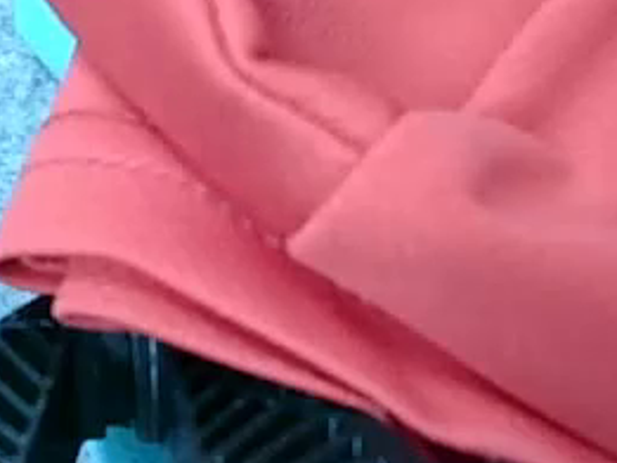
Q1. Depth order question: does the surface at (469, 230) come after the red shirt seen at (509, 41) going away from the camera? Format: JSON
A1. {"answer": false}

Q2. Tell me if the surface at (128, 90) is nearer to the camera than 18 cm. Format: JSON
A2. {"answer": true}

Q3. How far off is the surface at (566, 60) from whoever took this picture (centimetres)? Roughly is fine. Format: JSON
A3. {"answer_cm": 11}

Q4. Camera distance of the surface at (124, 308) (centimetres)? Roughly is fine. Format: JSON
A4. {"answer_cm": 9}

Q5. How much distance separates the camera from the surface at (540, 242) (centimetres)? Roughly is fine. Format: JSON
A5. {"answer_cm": 8}

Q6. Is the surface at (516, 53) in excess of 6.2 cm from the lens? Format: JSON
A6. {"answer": true}

